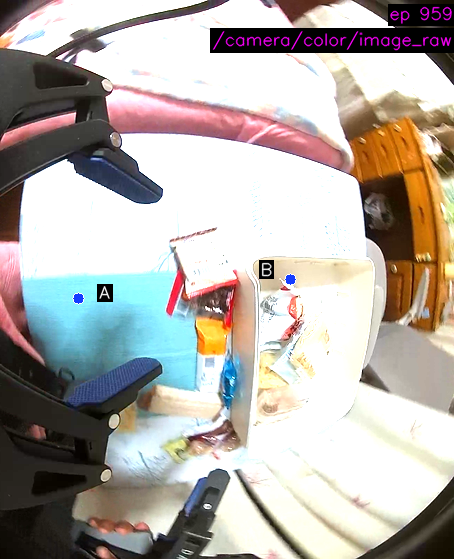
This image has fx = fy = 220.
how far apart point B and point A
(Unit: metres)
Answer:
0.318
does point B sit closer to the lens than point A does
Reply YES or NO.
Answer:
NO.
